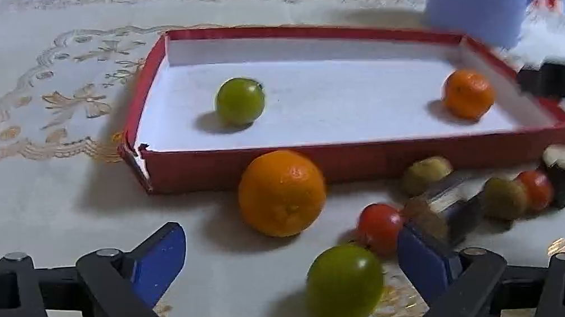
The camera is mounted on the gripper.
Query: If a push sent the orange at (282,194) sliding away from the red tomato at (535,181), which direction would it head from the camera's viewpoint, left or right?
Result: Left.
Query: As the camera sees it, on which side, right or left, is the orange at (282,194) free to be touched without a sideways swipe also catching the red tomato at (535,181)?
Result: Left.
